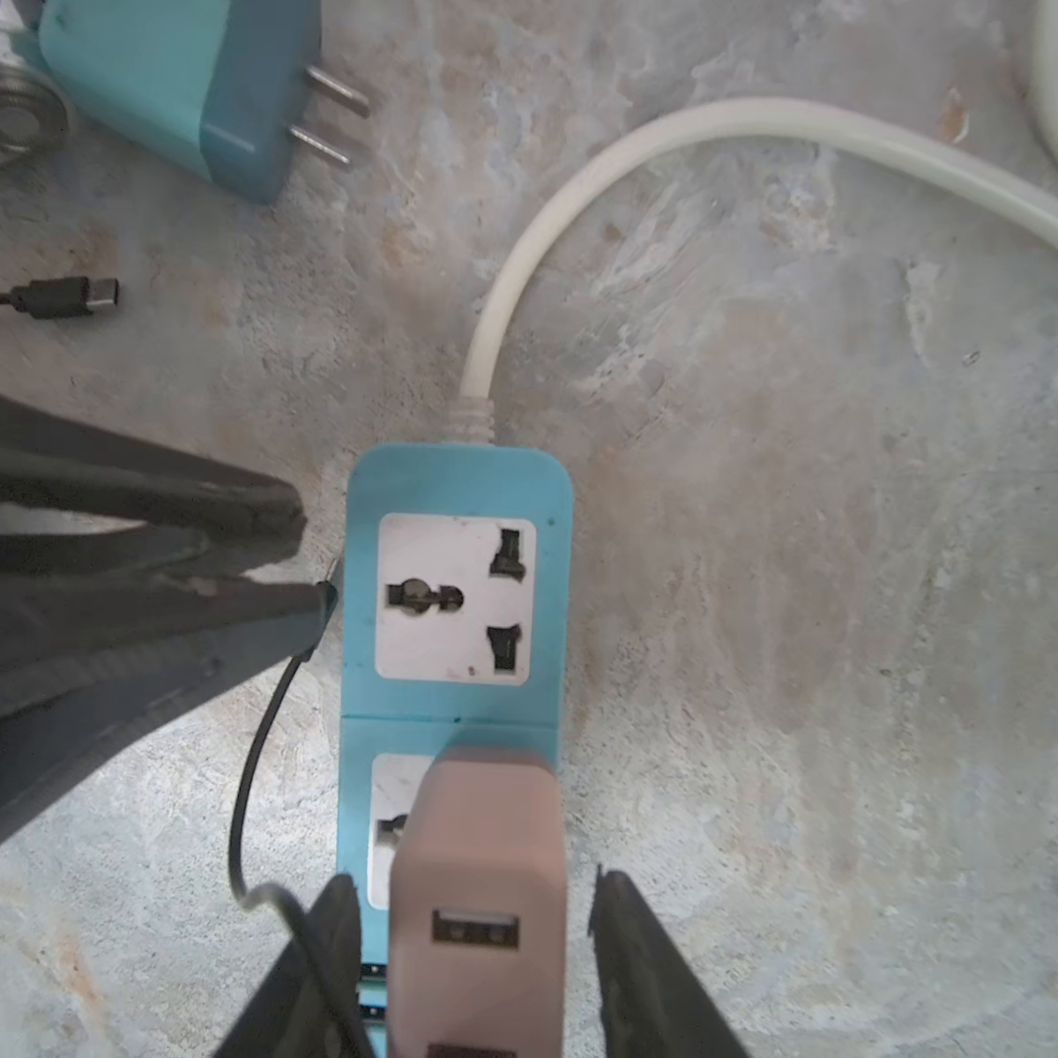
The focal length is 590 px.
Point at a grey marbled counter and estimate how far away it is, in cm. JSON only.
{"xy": [939, 642], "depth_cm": 15.8}
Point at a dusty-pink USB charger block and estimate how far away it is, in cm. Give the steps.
Position in the image: (480, 843)
Edges: (390, 902), (566, 906)
Size in pixels = √((566 - 390)² + (906 - 902)²) = 176 px
Actual size ≈ 2.5 cm
Depth = focal length × actual size / size in pixels = 590 × 2.5 / 176 = 8.4 cm
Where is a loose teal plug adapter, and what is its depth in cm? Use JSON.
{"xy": [196, 82], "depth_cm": 12.3}
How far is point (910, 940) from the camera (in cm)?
16.4
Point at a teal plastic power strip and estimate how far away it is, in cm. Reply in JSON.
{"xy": [456, 486], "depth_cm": 12.0}
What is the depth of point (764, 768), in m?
0.16
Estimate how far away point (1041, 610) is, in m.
0.16
